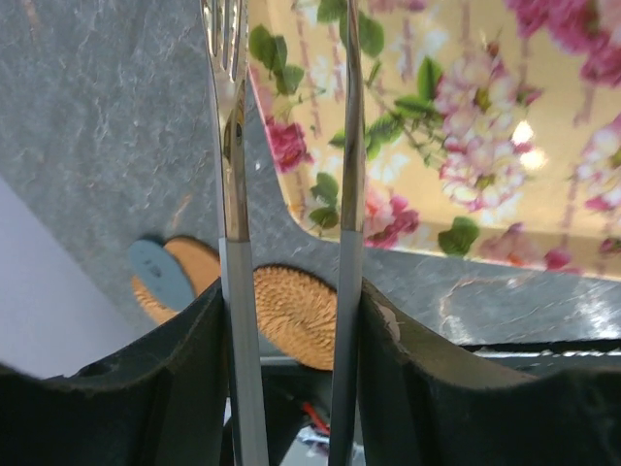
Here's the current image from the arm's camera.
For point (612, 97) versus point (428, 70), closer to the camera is point (612, 97).
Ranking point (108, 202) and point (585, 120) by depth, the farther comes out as point (108, 202).
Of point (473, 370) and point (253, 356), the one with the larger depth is point (253, 356).
